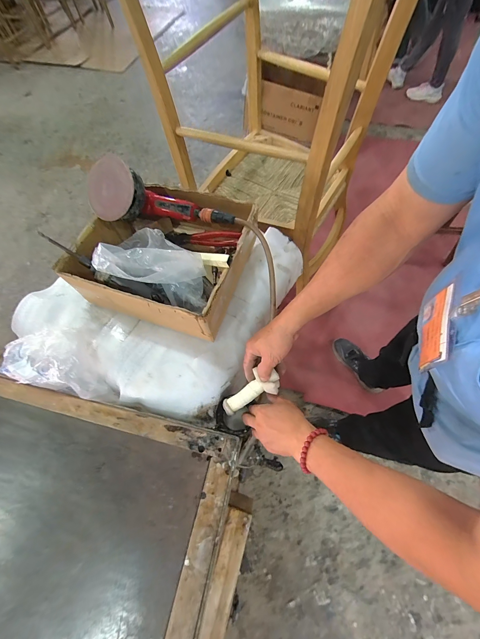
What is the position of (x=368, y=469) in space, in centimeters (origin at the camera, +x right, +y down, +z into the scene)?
(15.3, 17.8, 31.2)

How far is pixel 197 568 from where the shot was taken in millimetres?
392

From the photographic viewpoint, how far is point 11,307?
1392 millimetres

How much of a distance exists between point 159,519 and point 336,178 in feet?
3.294

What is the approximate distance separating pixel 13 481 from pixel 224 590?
50.5 cm

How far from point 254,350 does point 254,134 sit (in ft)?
3.120

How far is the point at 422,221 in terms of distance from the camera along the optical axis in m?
0.310

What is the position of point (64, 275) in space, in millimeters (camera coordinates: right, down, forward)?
(-313, -80, 469)

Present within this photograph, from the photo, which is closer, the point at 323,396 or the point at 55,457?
the point at 55,457

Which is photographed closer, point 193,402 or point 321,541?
point 193,402

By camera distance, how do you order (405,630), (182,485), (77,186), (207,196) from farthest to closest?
1. (77,186)
2. (405,630)
3. (207,196)
4. (182,485)

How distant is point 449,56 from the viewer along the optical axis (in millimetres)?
1796

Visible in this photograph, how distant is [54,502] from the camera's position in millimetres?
435

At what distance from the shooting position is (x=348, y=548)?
0.923 metres

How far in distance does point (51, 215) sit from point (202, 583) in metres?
1.979

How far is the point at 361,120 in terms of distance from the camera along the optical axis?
0.746 metres

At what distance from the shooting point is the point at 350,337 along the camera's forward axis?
1.203 m

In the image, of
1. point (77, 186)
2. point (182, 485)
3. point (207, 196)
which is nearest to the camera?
point (182, 485)

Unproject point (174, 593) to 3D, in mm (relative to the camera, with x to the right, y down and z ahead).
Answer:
(-94, 393, 380)

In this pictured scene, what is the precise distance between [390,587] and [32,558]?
1074mm

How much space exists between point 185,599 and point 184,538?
68mm

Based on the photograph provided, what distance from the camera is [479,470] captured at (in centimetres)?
37.5

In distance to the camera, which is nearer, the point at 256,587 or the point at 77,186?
the point at 256,587
